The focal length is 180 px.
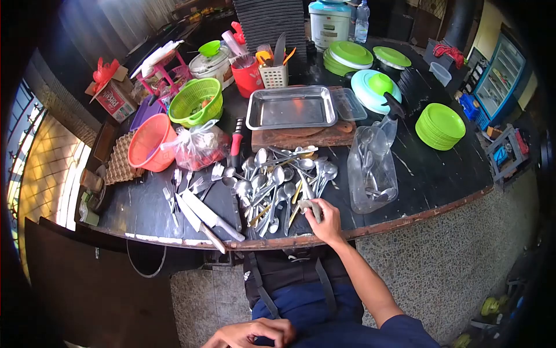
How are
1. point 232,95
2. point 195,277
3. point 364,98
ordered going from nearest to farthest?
point 364,98
point 232,95
point 195,277

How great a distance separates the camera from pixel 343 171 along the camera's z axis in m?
0.547

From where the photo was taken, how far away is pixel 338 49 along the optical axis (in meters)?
0.670

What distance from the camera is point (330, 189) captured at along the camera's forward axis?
0.539 meters

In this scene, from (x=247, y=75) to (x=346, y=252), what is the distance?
0.705 metres

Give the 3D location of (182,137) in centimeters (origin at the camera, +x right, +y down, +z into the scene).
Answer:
(-32.7, -12.0, 52.4)

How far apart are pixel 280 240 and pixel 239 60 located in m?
0.716

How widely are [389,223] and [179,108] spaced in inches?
37.33

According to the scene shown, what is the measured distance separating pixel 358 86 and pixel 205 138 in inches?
24.61

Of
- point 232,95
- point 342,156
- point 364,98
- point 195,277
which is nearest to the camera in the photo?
point 342,156

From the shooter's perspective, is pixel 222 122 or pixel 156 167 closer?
pixel 156 167

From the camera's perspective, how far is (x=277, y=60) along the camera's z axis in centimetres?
58.1

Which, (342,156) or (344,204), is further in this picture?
(342,156)

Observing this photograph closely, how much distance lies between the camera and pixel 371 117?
0.630 meters

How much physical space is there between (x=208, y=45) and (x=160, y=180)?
67.1 cm

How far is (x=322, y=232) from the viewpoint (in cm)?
43.6

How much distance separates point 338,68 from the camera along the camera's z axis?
71.0 cm

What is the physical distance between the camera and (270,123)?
601 millimetres

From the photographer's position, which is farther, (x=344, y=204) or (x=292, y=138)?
(x=292, y=138)

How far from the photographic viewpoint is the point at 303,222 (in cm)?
50.7

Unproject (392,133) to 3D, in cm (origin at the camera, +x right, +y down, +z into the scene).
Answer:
(34.7, -12.1, 45.9)

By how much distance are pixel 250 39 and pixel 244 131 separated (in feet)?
1.324

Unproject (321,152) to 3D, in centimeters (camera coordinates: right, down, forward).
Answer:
(14.1, -6.8, 58.5)
